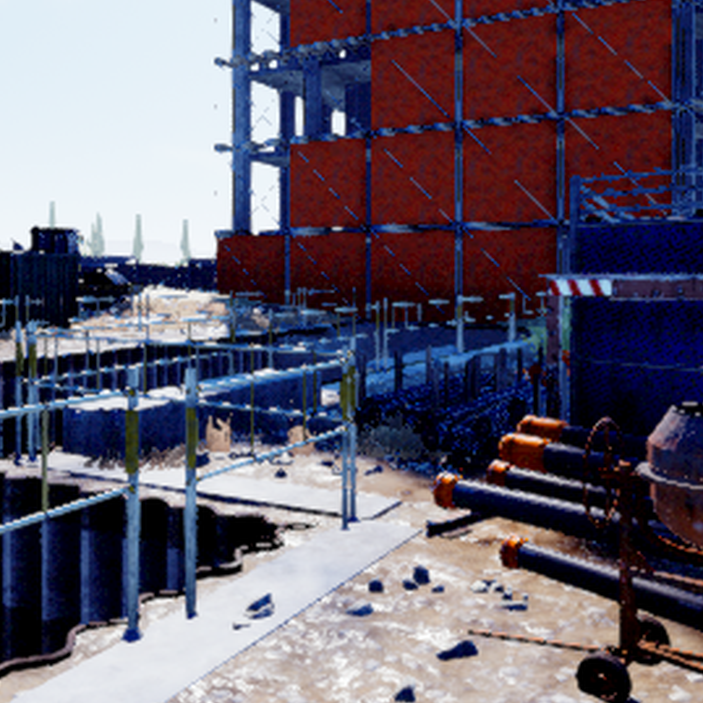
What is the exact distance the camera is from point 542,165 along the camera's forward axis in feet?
102

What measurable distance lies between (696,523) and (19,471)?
656 centimetres

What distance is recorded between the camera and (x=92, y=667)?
4171mm

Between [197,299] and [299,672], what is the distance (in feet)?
109

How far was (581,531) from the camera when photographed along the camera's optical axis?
5.57 m

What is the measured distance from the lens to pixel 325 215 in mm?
35569

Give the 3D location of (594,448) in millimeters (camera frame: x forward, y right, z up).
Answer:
(6522, 1843, -700)

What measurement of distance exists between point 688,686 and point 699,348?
10.00 ft

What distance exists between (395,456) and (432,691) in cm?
492

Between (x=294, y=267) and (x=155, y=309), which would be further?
(x=294, y=267)

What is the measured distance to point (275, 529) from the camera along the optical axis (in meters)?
6.56

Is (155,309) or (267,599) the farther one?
(155,309)

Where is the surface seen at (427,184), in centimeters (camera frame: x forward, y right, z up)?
(3327, 303, 687)

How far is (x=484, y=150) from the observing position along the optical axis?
105ft

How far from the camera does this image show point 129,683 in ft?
13.2

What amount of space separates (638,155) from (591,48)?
14.3 feet

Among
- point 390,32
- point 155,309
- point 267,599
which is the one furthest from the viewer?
point 390,32

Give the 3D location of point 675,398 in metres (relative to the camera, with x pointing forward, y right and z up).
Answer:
(6.64, 2.51, -0.33)

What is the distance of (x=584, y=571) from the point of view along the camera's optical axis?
5115mm

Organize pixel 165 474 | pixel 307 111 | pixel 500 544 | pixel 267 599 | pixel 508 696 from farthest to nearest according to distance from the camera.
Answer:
pixel 307 111
pixel 165 474
pixel 500 544
pixel 267 599
pixel 508 696

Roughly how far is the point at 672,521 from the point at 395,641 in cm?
158

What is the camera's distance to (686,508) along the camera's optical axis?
11.8 feet

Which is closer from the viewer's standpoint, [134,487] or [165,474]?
[134,487]
